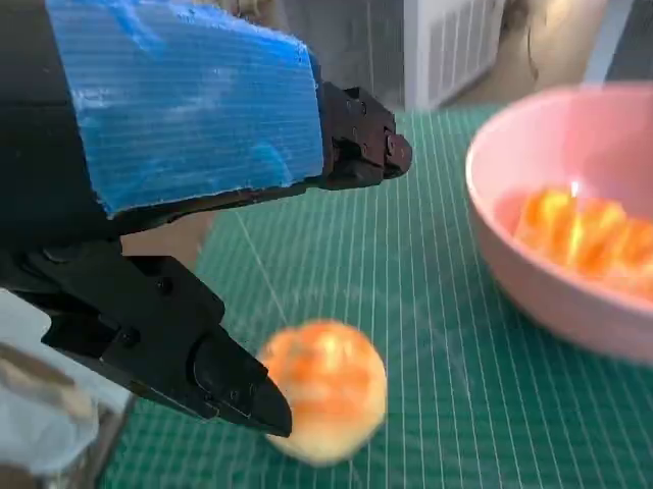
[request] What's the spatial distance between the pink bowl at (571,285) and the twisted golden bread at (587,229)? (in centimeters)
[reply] 8.8
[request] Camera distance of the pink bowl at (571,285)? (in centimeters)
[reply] 16.1
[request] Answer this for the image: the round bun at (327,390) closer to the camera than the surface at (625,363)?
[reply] Yes.
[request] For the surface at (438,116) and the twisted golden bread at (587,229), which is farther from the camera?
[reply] surface at (438,116)
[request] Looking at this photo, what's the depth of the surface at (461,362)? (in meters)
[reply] 0.254
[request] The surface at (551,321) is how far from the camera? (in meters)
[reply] 0.197
